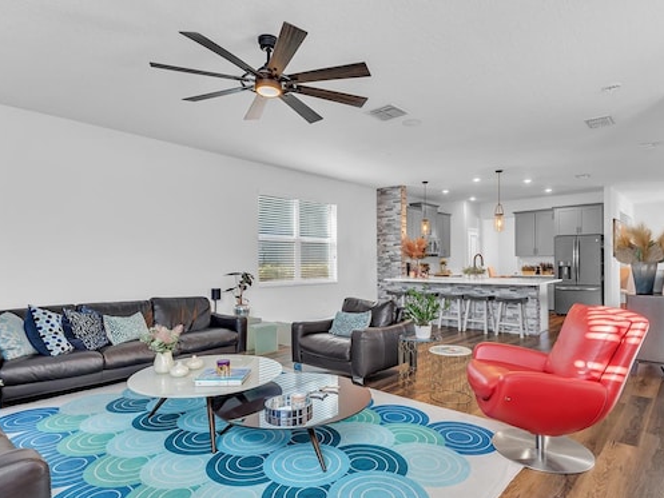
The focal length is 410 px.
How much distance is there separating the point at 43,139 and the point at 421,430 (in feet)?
15.4

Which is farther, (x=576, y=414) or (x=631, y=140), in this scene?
(x=631, y=140)

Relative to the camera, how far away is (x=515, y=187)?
8247mm

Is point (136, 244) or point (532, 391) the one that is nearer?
point (532, 391)

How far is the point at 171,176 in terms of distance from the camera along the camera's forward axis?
538 centimetres

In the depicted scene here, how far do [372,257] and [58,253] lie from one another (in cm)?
533

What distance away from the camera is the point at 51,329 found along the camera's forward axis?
391cm

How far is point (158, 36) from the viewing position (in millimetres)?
2892

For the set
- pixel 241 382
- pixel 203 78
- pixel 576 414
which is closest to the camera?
pixel 576 414

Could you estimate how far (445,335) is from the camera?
6543mm

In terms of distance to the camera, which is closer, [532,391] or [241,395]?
[532,391]

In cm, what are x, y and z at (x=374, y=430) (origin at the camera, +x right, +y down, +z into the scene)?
(32, 134, 293)

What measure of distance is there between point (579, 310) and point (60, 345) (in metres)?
4.43

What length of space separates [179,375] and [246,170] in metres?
3.72

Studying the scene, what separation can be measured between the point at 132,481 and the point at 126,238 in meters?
3.28

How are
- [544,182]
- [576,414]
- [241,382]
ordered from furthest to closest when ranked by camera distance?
[544,182] → [241,382] → [576,414]

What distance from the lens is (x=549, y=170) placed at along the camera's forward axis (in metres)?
6.67

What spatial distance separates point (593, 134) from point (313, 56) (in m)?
3.68

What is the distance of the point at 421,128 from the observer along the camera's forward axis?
4.66 meters

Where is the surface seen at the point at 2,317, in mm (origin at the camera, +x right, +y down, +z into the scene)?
(-2952, 619, 3763)

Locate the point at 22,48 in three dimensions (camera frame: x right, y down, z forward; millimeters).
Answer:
(-2235, -1444, 3098)

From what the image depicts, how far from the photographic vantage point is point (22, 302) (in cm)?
423

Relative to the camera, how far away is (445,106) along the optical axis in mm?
3996
